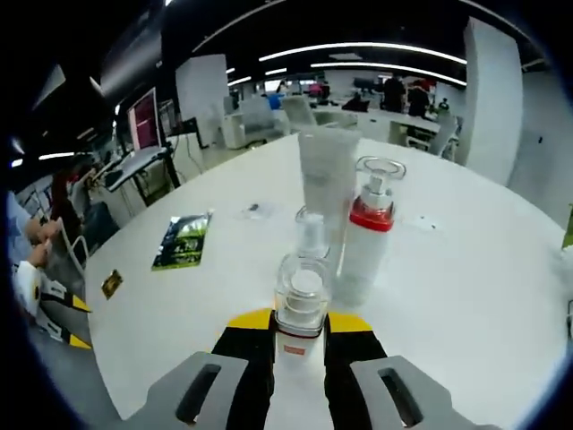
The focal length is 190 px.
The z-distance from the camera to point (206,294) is 234mm.
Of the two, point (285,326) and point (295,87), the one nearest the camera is point (285,326).
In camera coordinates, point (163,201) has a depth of 473mm.
